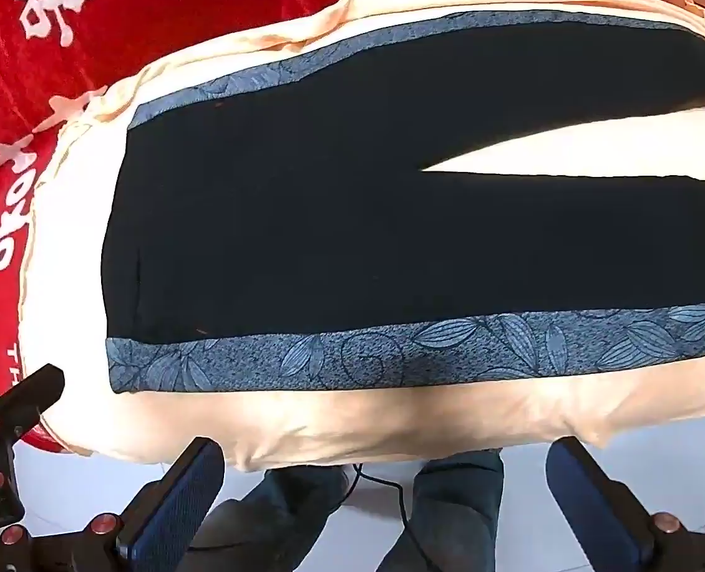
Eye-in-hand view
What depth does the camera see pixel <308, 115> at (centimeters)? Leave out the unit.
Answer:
35.5
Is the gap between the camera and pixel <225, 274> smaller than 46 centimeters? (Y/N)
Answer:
Y
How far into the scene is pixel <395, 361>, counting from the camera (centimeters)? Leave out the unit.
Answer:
29.4
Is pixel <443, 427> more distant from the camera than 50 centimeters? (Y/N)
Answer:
N
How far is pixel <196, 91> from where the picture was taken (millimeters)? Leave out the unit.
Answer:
394
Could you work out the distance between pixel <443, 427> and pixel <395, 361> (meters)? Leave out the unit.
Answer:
0.076
